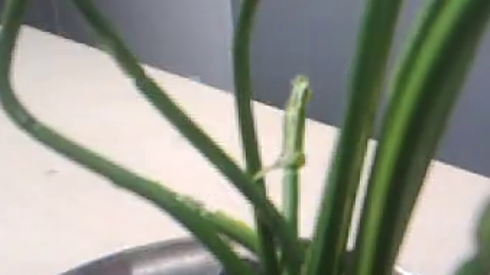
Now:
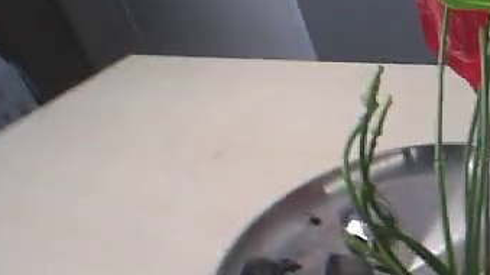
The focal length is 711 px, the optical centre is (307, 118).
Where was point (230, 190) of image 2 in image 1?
[47, 224]
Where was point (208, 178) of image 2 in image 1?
[29, 200]
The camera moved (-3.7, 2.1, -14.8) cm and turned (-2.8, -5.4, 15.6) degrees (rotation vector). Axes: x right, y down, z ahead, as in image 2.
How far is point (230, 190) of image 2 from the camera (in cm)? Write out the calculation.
Same point in image 1: (47, 224)
Lens distortion: small
Corrected for the turn = (47, 224) rotated by (2.8, 5.4, -15.6) degrees = (153, 241)
Shift in x = 153 − 230 = -77 px
Pixels from centre = 153 − 307 = -154 px
Depth = (focal length × move right − pixels from centre × move ahead) ÷ shift = (711 × (-3.7) − (-154) × (-14.8)) ÷ (-77) = (-2630.7 − 2279.2) ÷ (-77) = -4909.9 ÷ (-77) = 63.8 cm
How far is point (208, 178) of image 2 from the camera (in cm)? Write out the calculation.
Same point in image 1: (29, 200)
Lens distortion: small
Corrected for the turn = (29, 200) rotated by (2.8, 5.4, -15.6) degrees = (131, 224)
Shift in x = 131 − 208 = -77 px
Pixels from centre = 131 − 307 = -176 px
Depth = (focal length × move right − pixels from centre × move ahead) ÷ shift = (711 × (-3.7) − (-176) × (-14.8)) ÷ (-77) = (-2630.7 − 2604.8) ÷ (-77) = -5235.5 ÷ (-77) = 68.0 cm
